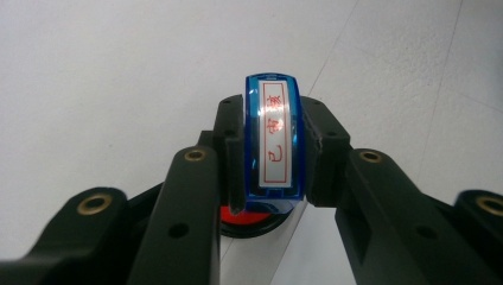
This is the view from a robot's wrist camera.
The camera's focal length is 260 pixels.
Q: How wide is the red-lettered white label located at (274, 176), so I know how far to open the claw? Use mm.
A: 11 millimetres.
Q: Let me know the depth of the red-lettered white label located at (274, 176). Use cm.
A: 9.8 centimetres.
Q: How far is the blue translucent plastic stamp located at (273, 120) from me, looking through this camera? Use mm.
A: 99 millimetres.
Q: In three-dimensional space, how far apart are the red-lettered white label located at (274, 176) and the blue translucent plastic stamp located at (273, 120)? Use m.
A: 0.021 metres.
